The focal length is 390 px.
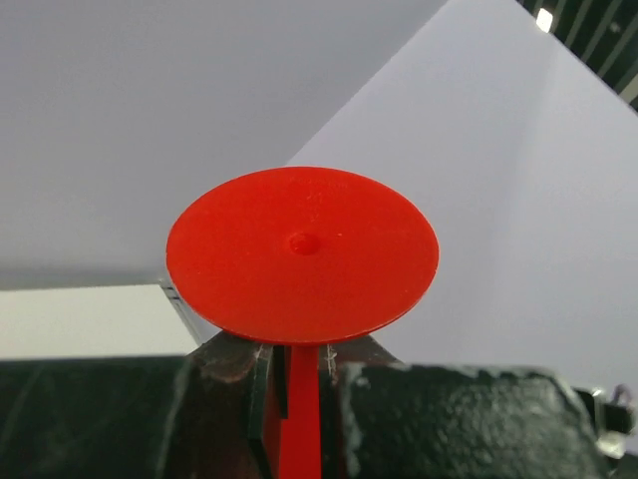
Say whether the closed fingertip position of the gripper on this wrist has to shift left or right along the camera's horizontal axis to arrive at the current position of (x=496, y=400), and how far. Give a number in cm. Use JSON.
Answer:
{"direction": "right", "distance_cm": 1.9}

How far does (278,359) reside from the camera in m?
0.075

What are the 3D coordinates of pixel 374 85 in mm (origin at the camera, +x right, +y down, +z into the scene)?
(106, -329, 810)

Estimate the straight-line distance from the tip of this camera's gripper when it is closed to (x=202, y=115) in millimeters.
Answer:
536

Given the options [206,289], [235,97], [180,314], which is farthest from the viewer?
[180,314]

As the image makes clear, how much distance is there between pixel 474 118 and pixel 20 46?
2.281 feet

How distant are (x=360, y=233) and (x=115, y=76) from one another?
488 millimetres

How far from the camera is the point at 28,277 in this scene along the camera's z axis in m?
0.638

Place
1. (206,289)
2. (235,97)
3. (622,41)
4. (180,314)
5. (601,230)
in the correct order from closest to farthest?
(206,289), (235,97), (601,230), (180,314), (622,41)

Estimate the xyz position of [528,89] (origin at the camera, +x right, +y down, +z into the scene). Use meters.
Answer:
(0.382, -0.286, 0.719)

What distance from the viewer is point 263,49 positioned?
1.902 feet

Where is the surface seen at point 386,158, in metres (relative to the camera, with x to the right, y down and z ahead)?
(0.128, -0.174, 0.797)

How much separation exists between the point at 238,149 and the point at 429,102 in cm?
38.6

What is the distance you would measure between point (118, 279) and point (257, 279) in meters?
0.830

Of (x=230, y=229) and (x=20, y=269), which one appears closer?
(x=230, y=229)

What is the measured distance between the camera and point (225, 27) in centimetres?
51.0

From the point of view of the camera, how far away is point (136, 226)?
715mm

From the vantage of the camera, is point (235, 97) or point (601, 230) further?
point (601, 230)

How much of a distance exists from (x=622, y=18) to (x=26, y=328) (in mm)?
3120

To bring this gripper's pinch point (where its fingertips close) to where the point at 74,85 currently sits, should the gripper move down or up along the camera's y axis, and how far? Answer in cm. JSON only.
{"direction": "up", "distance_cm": 19.9}

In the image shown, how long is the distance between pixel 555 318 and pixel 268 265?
2.439ft

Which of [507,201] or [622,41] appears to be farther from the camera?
[622,41]

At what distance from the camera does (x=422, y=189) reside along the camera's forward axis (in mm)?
773

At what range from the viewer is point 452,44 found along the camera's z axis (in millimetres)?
762

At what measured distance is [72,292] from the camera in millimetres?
672

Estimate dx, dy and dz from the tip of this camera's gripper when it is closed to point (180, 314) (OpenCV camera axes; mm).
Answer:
(-313, 143, 718)

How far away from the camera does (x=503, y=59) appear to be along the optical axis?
0.733 m
